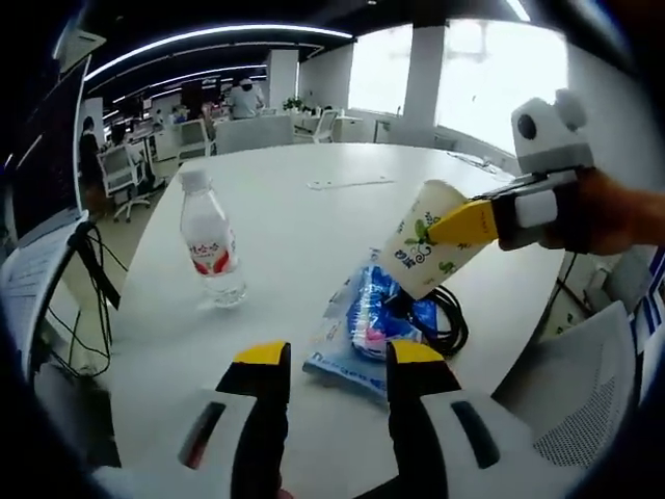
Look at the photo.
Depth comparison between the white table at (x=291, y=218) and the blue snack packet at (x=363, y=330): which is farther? Depth comparison of the white table at (x=291, y=218) and the blue snack packet at (x=363, y=330): the farther is the white table.
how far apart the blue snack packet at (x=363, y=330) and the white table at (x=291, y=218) The direct distance between the blue snack packet at (x=363, y=330) and the white table at (x=291, y=218) works out to 11.0 inches.
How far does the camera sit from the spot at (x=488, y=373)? The range from the camera to the spot at (x=488, y=373) is 7.5 inches.
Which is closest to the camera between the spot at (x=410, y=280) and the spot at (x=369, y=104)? Comparing the spot at (x=410, y=280) and the spot at (x=369, y=104), the smaller distance from the camera belongs to the spot at (x=410, y=280).
